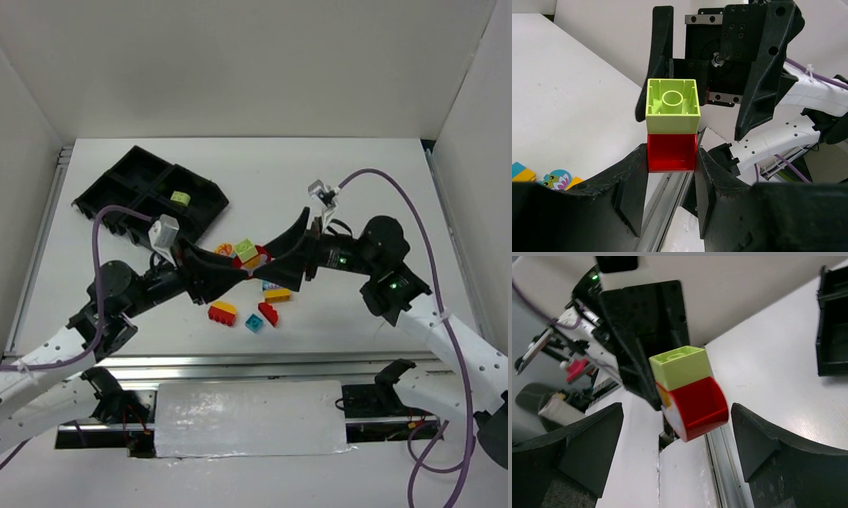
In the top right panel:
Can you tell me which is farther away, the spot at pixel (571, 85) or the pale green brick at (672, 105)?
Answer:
The spot at pixel (571, 85) is deeper.
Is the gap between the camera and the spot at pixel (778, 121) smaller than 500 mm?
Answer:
No
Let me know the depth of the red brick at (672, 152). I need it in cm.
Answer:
Roughly 13.9 cm from the viewpoint.
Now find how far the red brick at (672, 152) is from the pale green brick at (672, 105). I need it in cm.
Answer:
That's roughly 3.4 cm.
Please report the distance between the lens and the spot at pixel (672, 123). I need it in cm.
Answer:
Around 12.3 cm.
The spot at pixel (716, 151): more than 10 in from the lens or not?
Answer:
Yes
